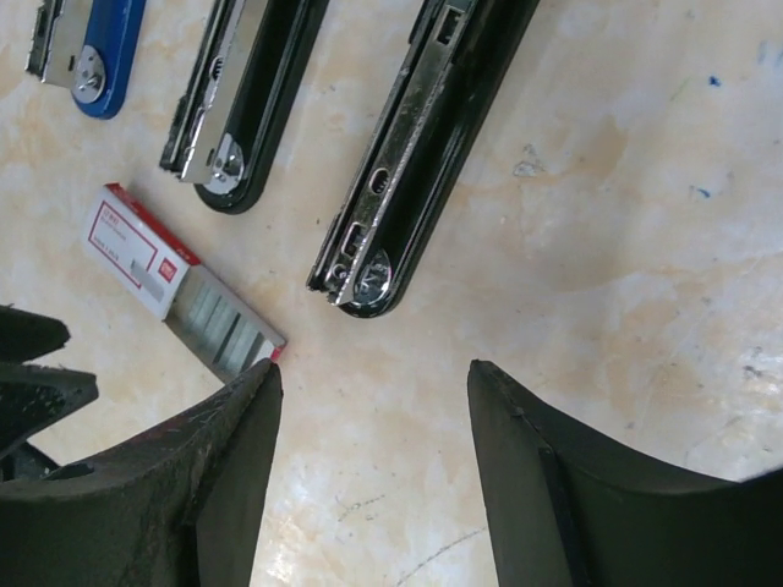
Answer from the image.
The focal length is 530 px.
Still short of the blue stapler located at (87,29) after the jaws advance 3 in straight ahead?
Answer:
Yes.
The blue stapler located at (87,29) sideways from the fingers: how far?
Answer:
5.7 in to the left.
